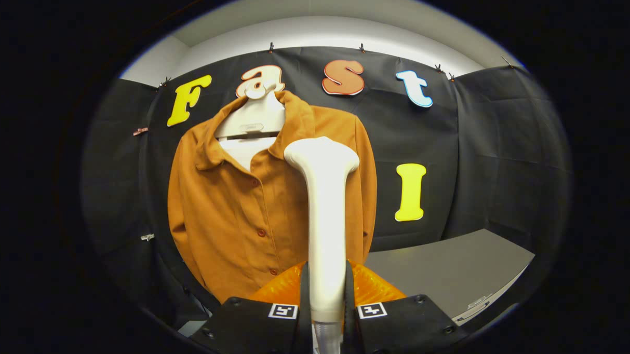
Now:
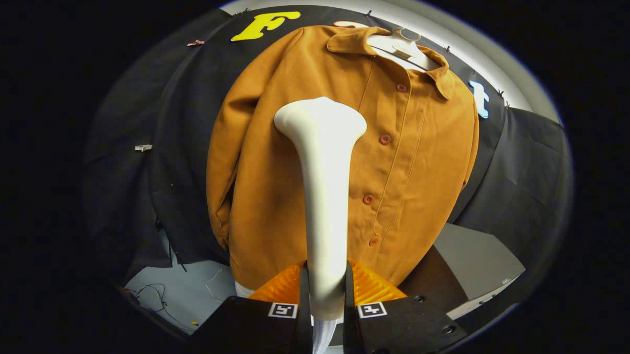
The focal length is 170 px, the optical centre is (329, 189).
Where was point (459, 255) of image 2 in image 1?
hidden
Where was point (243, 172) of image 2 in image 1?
[201, 268]
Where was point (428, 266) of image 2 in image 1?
hidden
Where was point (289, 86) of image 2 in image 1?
[193, 213]
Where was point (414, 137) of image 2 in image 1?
[284, 221]
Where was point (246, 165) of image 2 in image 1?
[200, 264]
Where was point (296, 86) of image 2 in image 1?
[196, 212]
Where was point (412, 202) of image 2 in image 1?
hidden
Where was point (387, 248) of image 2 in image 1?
hidden
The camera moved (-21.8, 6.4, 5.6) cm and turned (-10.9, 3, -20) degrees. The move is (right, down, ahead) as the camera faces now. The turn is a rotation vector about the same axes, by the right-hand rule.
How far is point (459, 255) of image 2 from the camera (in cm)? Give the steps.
Match in image 1: hidden, so can't triangulate
Depth ≈ 24.0 cm
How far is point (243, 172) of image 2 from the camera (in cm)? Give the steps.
Match in image 1: (201, 268)
Lens distortion: too large to triangulate
Depth ≈ 19.6 cm
